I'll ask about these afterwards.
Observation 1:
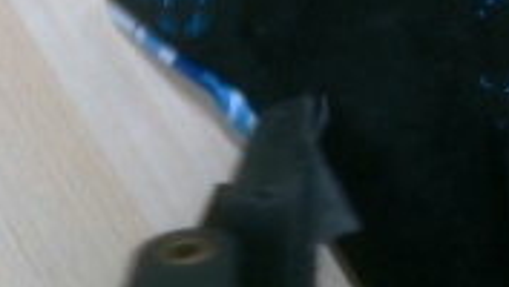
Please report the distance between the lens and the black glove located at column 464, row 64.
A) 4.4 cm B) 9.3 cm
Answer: B
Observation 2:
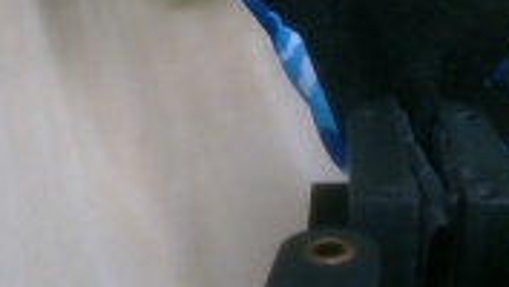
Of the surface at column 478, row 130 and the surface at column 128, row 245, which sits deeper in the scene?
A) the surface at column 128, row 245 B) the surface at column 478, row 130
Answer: A
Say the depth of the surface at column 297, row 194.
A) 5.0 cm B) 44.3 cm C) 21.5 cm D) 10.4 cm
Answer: C
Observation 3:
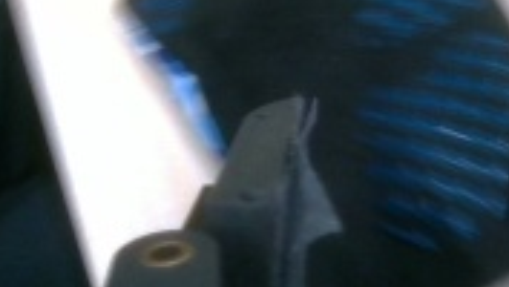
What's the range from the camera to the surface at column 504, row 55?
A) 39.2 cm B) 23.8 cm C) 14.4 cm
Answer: C
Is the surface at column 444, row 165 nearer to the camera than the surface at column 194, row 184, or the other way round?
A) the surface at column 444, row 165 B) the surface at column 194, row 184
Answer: A
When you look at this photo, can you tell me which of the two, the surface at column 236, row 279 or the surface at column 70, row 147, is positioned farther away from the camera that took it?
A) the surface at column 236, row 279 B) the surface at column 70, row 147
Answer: B
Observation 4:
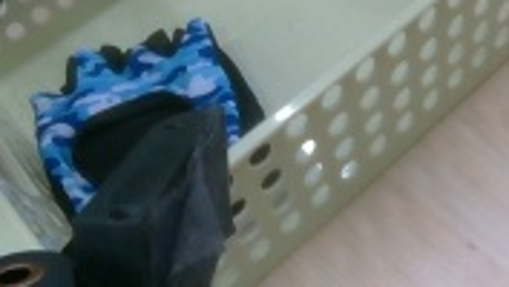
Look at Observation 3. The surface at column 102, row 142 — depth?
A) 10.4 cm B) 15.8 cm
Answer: B
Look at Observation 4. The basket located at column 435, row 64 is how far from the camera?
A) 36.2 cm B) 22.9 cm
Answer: B
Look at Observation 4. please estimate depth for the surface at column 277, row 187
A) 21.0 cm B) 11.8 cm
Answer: A
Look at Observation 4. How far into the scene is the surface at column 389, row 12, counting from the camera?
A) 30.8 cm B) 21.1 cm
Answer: A
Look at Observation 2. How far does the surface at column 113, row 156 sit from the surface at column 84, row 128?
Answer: 1.6 cm
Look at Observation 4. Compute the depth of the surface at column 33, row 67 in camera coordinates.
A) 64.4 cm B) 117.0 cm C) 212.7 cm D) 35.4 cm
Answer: D
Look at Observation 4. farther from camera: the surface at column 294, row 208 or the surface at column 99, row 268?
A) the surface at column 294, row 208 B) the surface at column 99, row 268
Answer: A
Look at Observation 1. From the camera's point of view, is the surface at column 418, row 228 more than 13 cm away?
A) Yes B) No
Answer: B
